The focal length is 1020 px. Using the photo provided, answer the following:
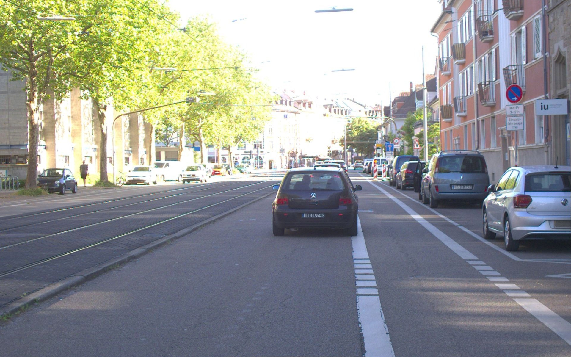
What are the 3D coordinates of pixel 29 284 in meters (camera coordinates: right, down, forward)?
(-2.92, 1.25, 11.72)

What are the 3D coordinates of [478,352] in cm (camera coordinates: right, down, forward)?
(156, 141, 816)

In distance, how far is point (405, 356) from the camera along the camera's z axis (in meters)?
8.08

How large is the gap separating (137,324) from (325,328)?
179 centimetres

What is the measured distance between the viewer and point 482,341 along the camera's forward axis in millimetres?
8669

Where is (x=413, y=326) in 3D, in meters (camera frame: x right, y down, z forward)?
(1.20, 1.39, 9.40)

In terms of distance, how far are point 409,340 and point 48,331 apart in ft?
10.5

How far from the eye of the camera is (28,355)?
8114mm

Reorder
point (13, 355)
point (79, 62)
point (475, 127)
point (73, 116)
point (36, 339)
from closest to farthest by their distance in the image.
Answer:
point (13, 355) < point (36, 339) < point (79, 62) < point (475, 127) < point (73, 116)

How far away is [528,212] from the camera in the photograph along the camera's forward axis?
1665cm

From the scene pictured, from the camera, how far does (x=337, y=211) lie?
19.3 m

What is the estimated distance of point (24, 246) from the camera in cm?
1727

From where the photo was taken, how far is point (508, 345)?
28.2 ft

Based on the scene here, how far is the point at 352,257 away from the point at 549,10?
23461mm

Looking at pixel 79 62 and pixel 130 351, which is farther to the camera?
pixel 79 62

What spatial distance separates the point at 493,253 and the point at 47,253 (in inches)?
284

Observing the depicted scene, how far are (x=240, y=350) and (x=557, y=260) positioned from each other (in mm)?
8688

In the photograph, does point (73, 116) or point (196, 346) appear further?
point (73, 116)

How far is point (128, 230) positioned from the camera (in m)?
20.8

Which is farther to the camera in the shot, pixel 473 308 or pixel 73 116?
pixel 73 116

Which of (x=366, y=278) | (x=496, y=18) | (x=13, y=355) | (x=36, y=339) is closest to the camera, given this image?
(x=13, y=355)

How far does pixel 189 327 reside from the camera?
31.2 ft

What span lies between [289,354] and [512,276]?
20.2ft
